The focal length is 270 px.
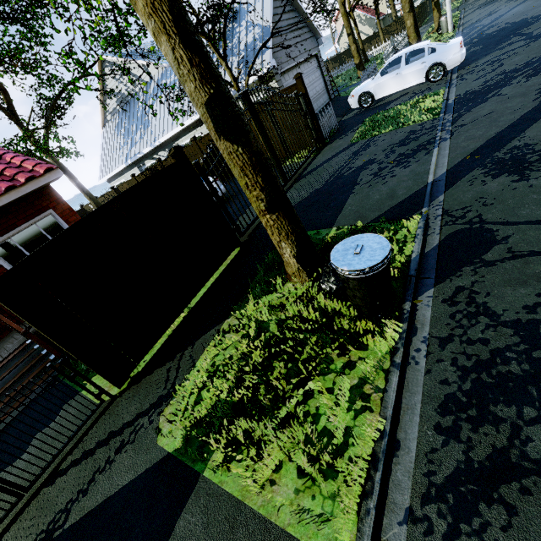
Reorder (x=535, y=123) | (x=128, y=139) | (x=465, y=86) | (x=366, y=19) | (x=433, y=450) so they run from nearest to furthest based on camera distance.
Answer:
(x=433, y=450) → (x=535, y=123) → (x=465, y=86) → (x=128, y=139) → (x=366, y=19)

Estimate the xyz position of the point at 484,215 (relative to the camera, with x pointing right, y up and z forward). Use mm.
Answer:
(3153, 815, 3980)

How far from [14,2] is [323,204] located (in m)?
20.9

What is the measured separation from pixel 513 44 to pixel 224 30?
10657 mm

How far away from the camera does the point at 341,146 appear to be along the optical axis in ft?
31.8

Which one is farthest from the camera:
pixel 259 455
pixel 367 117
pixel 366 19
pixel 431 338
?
pixel 366 19

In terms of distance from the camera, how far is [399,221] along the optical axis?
15.4 feet

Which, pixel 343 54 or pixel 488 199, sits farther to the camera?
pixel 343 54

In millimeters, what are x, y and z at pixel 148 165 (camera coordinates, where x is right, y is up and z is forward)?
(-8714, 7508, 19297)

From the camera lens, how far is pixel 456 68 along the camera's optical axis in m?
11.2

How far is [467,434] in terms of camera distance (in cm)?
219

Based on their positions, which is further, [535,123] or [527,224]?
[535,123]

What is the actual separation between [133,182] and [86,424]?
17508 mm

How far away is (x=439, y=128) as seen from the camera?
729 cm

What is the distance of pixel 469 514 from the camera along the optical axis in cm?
186

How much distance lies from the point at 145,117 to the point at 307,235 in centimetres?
1901

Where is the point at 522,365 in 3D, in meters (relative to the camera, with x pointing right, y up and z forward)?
(2.20, -0.83, 2.36)

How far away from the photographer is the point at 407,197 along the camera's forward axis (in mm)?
5316

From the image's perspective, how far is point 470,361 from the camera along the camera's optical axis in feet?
8.49

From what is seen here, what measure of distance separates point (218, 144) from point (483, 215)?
12.9 ft

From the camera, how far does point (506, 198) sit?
13.2 feet

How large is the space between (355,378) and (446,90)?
11011 mm

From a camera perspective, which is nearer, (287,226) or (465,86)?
(287,226)
